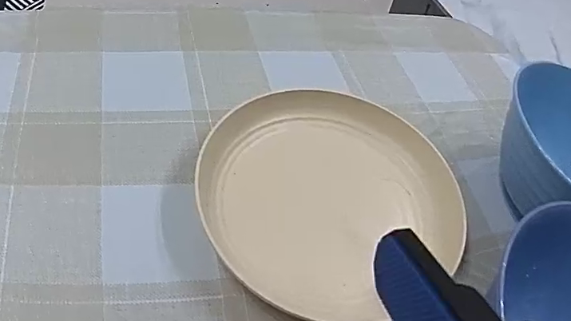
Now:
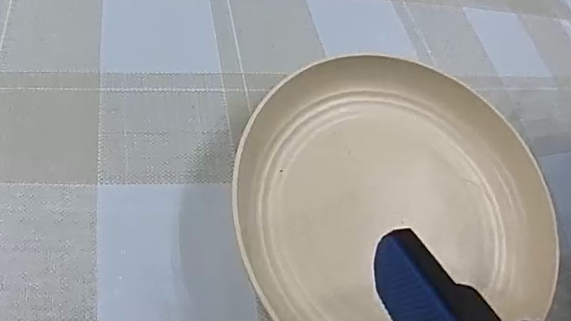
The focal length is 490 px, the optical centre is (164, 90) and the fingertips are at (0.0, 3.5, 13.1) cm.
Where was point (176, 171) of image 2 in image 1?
[158, 175]
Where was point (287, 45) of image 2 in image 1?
[242, 88]
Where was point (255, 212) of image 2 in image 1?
[215, 200]
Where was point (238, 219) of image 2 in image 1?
[200, 204]
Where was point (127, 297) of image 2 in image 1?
[124, 259]
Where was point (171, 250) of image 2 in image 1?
[155, 228]
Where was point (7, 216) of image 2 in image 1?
[35, 207]
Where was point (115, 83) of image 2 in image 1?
[113, 118]
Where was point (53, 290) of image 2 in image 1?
[68, 257]
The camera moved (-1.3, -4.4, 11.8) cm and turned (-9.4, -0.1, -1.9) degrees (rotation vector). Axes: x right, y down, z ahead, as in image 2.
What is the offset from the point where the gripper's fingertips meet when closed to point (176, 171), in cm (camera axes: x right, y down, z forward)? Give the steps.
Same point in image 1: (158, 175)
Lens distortion: small
Without the rotation = (158, 175) rotated by (9.4, 0.1, 1.9) degrees = (157, 94)
Disparity in y = 94 - 171 = -77 px
Pixels from centre = 94 - 90 = 4 px
Depth = (focal length × move down - pixels from centre × move ahead) / disparity = (490 × (-4.4) - 4 × 11.8) / (-77) = (-2156 - 47.2) / (-77) = -2203.2 / (-77) = 28.6 cm
Right of the camera = (x - centre x) × depth / focal length = (176 - 164) × 28.6 / 490 = 0.7 cm
Down from the camera = (y - centre y) × depth / focal length = (171 - 90) × 28.6 / 490 = 4.7 cm
From the fingertips = (right, down, depth) - fingertips = (0.7, 4.7, 28.6) - (0.0, 3.5, 13.1) = (0.7, 1.2, 15.5) cm
If I closed now, would that point be between the fingertips? no
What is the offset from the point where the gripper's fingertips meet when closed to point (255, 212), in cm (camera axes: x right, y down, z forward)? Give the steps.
Same point in image 1: (215, 200)
Lens distortion: small
Without the rotation = (215, 200) rotated by (9.4, 0.1, 1.9) degrees = (212, 119)
Disparity in y = 119 - 212 = -93 px
Pixels from centre = 119 - 90 = 29 px
Depth = (focal length × move down - pixels from centre × move ahead) / disparity = (490 × (-4.4) - 29 × 11.8) / (-93) = (-2156 - 342.2) / (-93) = -2498.2 / (-93) = 26.9 cm
Right of the camera ≈ 5.2 cm
Down from the camera ≈ 6.9 cm
From the fingertips = (right, down, depth) - fingertips = (5.2, 6.9, 26.9) - (0.0, 3.5, 13.1) = (5.2, 3.4, 13.8) cm
If I closed now, would that point be between the fingertips? no
